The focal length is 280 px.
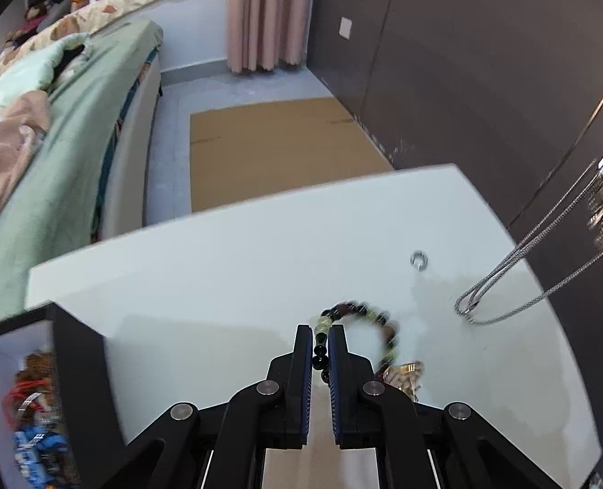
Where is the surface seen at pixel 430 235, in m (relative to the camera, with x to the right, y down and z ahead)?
(0.103, -0.008, 0.208)

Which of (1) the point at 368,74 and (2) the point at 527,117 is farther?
(1) the point at 368,74

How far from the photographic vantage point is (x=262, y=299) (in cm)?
17.1

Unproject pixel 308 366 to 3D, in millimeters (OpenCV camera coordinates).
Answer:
(2, 41, 87)

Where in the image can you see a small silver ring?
[418, 259]

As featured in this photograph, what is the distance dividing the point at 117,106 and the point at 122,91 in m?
0.073

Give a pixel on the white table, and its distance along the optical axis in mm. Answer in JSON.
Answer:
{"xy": [226, 271], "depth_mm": 180}

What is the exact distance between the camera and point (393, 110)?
0.838 m

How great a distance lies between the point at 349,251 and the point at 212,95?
1.316 metres

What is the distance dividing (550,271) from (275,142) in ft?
3.056

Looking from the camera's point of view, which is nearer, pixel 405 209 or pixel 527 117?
pixel 405 209

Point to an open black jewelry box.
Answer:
(30, 408)

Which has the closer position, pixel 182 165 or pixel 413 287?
pixel 413 287

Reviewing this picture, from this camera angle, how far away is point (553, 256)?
1.331 feet

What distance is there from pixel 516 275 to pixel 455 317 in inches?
3.38

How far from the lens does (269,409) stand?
6.8 centimetres

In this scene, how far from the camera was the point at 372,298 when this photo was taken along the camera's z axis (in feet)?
0.579

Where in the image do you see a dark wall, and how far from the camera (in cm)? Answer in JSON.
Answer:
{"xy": [497, 59], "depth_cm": 40.2}

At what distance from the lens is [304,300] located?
173 mm

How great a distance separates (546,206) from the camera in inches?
16.03

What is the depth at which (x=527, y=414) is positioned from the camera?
0.125 m
